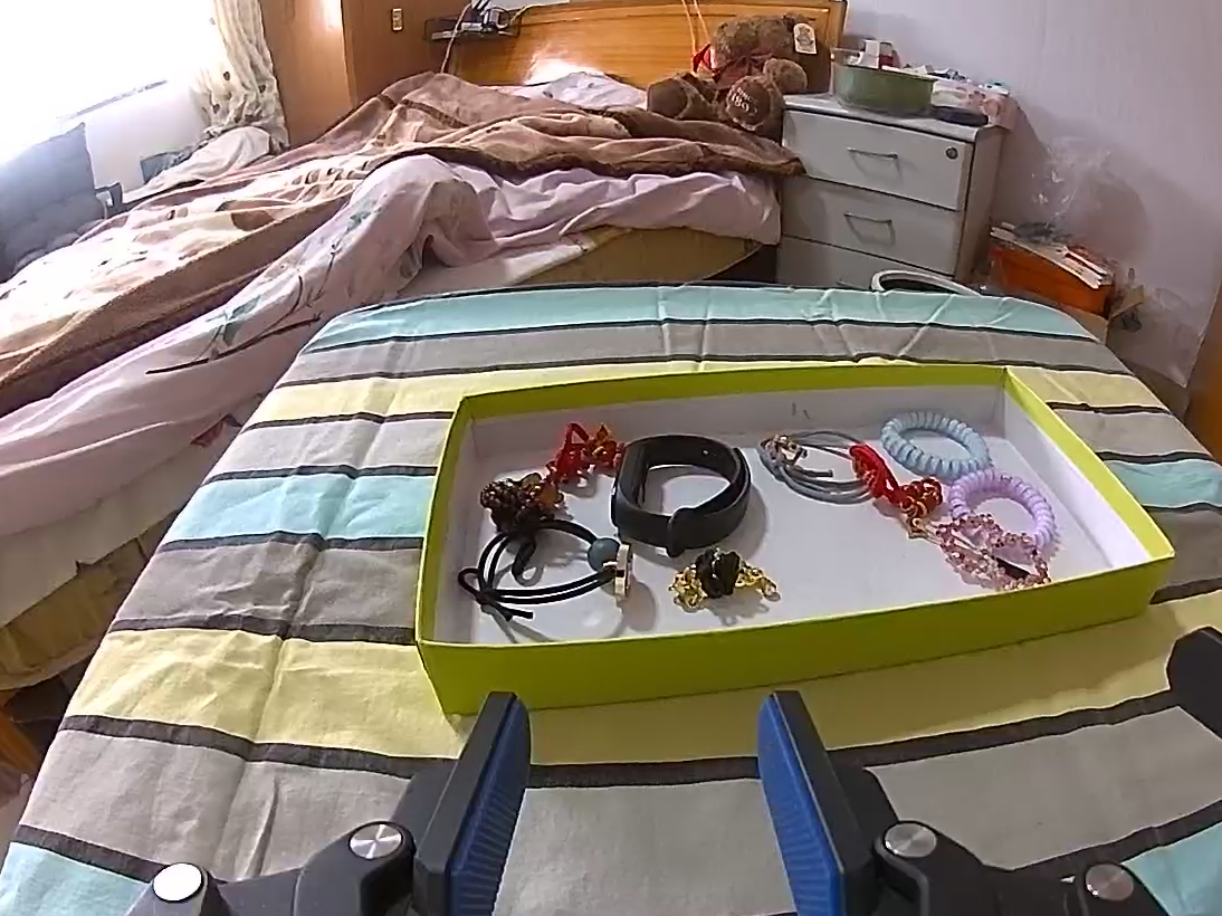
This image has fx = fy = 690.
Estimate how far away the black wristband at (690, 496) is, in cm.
26.7
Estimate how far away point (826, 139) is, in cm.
115.5
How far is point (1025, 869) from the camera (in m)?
0.162
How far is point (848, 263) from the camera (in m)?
1.301
